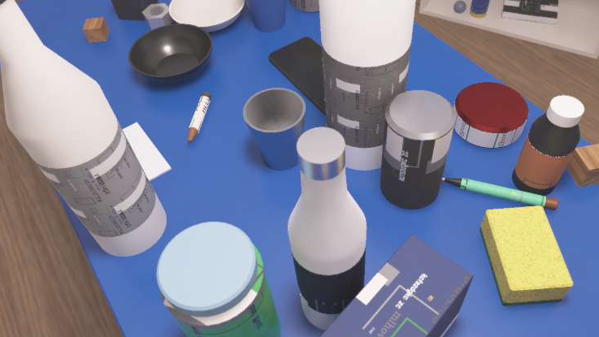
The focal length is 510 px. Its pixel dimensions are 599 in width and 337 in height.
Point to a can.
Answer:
(415, 148)

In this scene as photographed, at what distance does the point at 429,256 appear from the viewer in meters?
0.42

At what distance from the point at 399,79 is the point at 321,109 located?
0.17 m

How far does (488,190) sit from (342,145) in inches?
11.72

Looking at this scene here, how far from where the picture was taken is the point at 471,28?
66.83 inches

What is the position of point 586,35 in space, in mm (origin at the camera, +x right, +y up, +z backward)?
(926, 430, -1606)

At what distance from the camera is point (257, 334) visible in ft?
1.33

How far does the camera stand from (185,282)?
14.15 inches

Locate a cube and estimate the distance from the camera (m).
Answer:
(590, 165), 0.530 m

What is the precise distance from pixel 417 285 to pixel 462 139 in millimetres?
263

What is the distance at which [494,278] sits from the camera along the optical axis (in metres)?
0.49

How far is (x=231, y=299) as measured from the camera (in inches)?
13.79

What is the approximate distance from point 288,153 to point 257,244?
4.21 inches

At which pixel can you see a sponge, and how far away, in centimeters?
(524, 257), 46.5 centimeters

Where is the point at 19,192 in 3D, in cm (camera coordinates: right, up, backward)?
(-75.9, -6.4, -140.8)

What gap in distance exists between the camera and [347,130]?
545 mm

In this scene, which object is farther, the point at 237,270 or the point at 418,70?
the point at 418,70

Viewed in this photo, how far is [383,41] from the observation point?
17.70 inches
